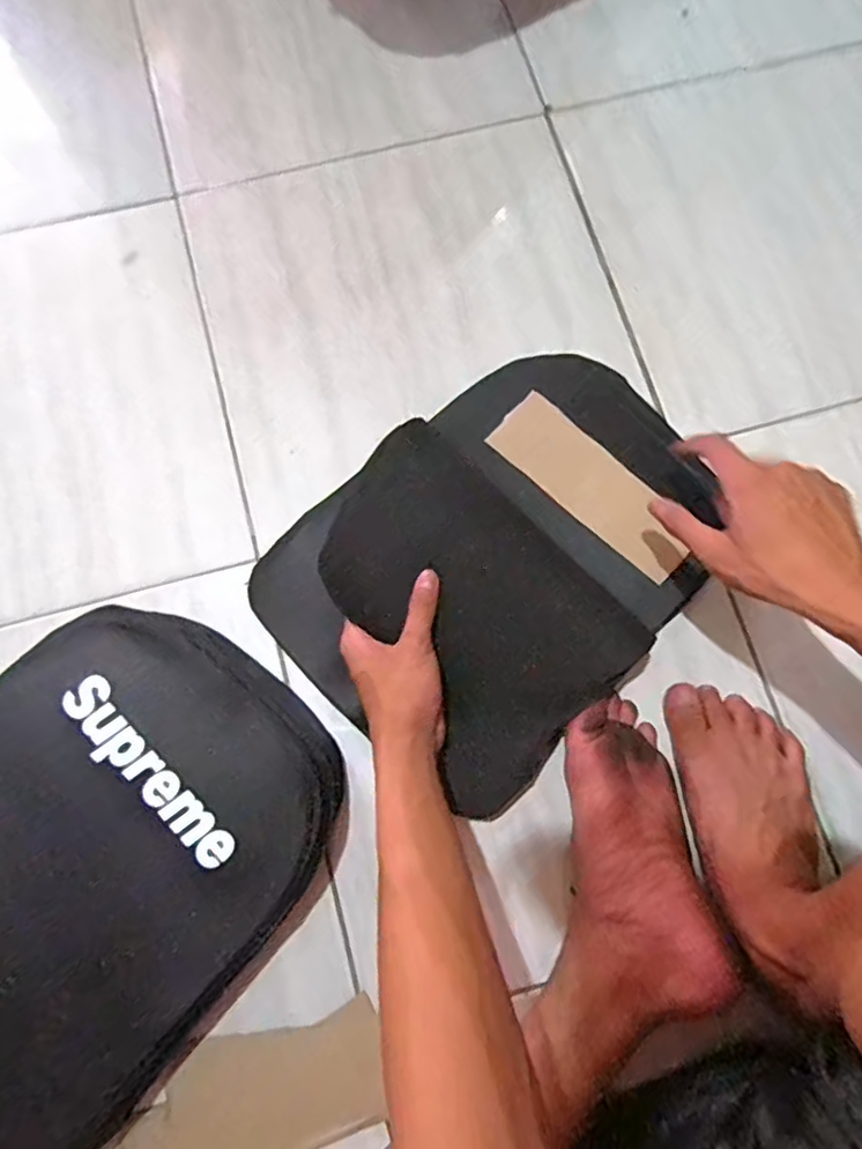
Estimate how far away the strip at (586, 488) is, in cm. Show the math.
Opposite edges: (506, 414), (681, 564)
Real size ≈ 19.7 cm
Size in the image = √((681 - 506)² + (564 - 414)²) = 230 px
Focal length ≈ 660 px
Distance = focal length · real size / size in the image = 660 · 19.7 / 230 = 56.5 cm
